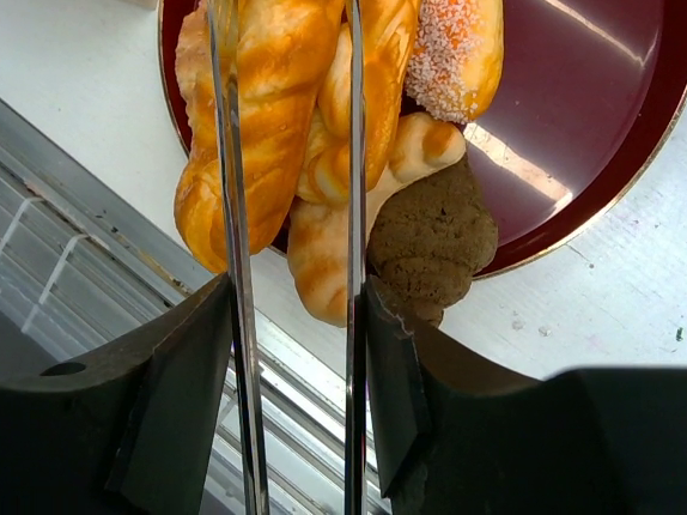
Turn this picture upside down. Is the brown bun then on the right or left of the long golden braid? Left.
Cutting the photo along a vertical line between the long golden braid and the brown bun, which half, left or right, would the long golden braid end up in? Left.
